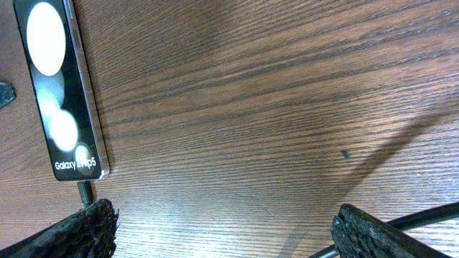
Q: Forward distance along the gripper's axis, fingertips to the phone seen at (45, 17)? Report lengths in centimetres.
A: 13.1 cm.
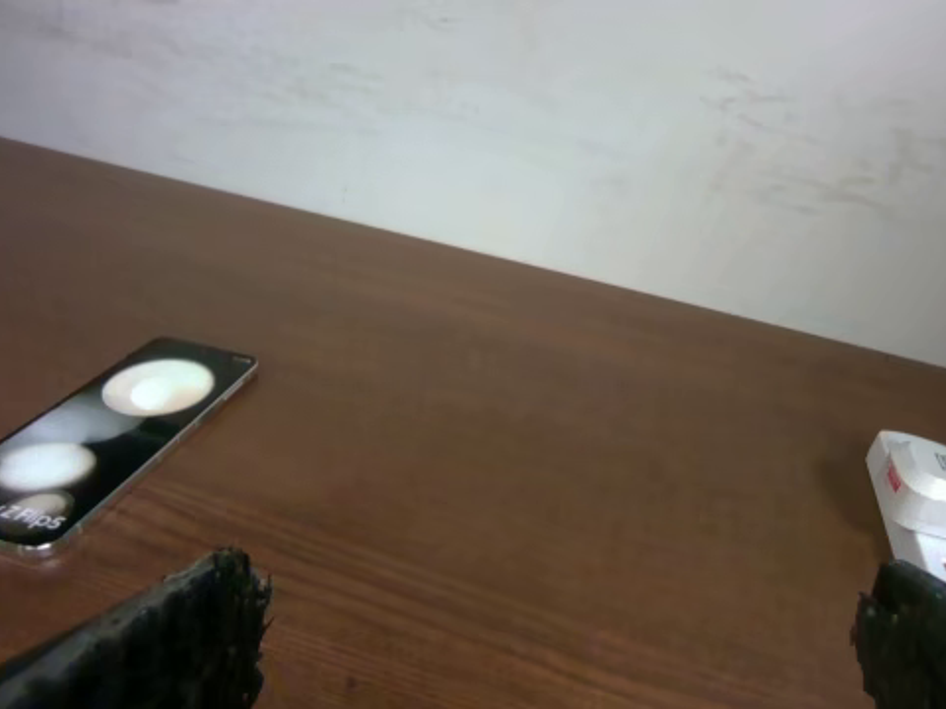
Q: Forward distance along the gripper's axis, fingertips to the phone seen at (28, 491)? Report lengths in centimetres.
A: 16.3 cm.
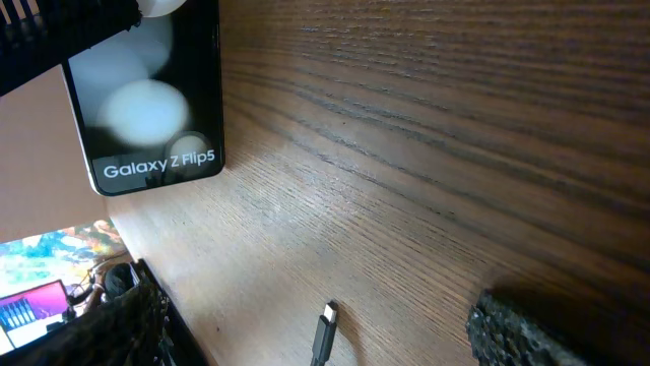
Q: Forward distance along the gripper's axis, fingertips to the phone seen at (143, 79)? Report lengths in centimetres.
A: 10.3 cm.
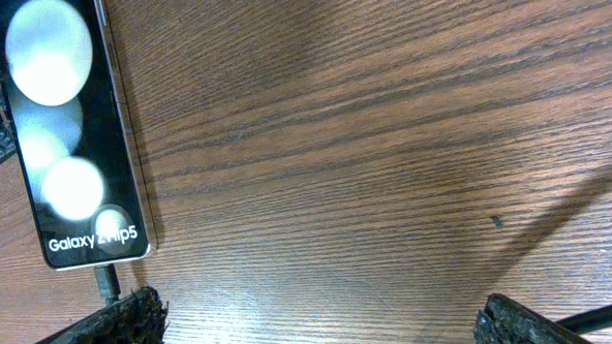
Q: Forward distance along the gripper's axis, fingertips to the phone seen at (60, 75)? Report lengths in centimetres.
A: 12.0 cm.
